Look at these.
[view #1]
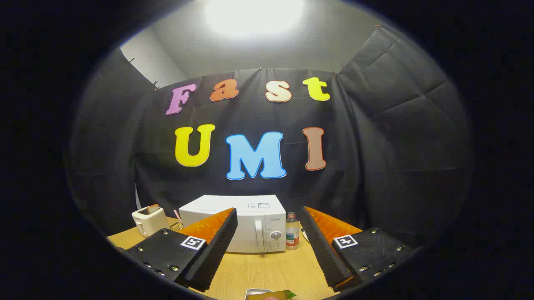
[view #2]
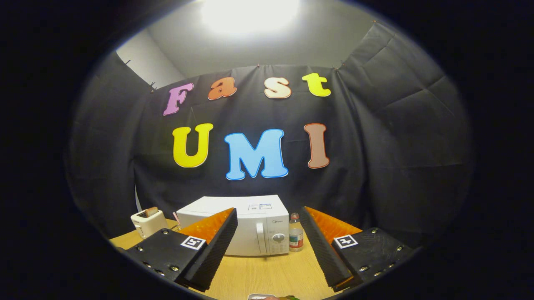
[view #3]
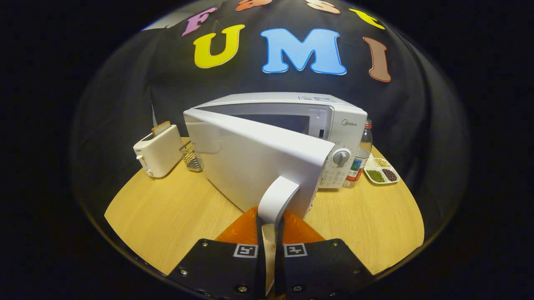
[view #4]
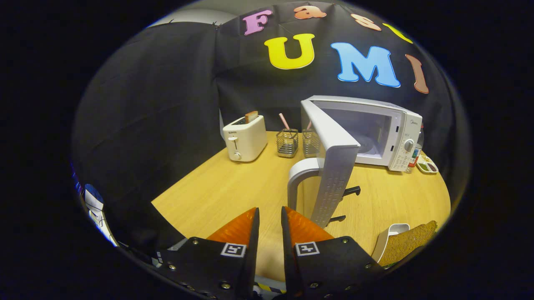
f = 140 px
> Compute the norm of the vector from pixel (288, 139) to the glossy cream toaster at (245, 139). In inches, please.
6.8
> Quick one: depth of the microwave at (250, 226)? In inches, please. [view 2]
14.3
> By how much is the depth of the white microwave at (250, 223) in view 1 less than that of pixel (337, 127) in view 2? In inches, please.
15.4
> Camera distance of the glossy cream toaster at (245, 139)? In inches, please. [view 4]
19.3
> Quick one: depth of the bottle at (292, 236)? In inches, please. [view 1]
16.7
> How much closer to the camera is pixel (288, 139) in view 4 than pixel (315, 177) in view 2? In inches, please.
8.2
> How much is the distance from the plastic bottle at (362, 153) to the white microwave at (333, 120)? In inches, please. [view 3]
5.5
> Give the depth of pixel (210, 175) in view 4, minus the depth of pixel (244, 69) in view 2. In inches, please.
-15.3
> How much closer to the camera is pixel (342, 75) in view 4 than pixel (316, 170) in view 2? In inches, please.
9.9
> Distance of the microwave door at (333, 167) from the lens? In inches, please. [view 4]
3.8
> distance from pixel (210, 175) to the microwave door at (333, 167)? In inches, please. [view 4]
19.1
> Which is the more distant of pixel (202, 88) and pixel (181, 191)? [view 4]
pixel (202, 88)
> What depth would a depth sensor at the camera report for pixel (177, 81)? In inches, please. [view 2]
33.0
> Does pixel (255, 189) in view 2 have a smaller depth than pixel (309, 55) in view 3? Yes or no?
no
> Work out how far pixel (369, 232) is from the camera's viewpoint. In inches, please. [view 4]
7.6
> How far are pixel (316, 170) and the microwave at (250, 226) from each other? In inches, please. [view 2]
21.2
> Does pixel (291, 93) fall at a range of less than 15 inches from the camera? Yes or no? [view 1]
no
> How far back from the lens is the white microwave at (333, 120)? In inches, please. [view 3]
8.5
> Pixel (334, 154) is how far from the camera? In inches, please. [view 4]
3.6
